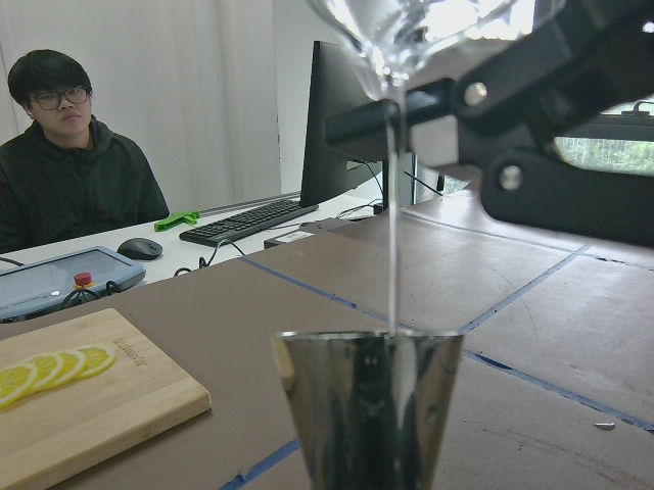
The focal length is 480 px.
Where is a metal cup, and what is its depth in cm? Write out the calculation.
Position in the image: (369, 393)
Edges: (291, 410), (447, 410)
Apparent size = 447 - 291 = 156 px
Physical size ≈ 4.0 cm
Depth = focal length · physical size / apparent size = 480 · 4.0 / 156 = 12.3 cm
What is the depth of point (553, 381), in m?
0.452
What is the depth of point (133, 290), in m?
0.670
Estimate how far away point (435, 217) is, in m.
1.014
